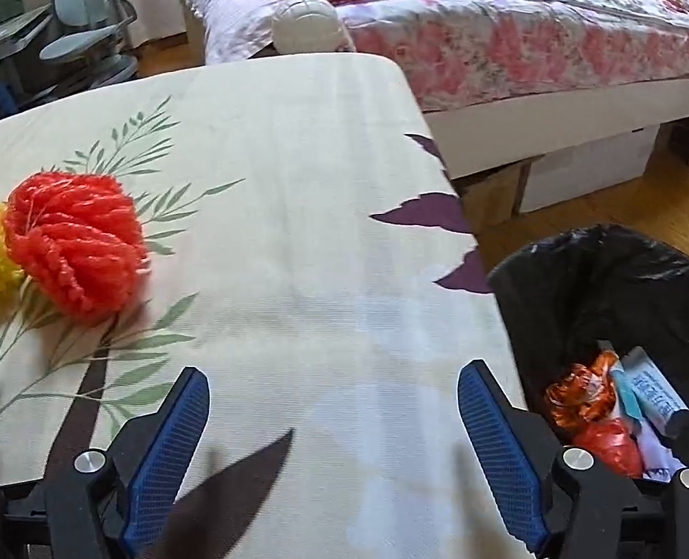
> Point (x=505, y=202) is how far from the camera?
In this image, the depth of point (x=505, y=202) is roughly 1031 millimetres.
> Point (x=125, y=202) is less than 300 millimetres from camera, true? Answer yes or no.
yes
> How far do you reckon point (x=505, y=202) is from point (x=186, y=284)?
The distance separating point (x=505, y=202) and point (x=186, y=284) is roughly 1004 millimetres.
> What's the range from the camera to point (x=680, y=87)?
Point (x=680, y=87) is at a depth of 953 millimetres.
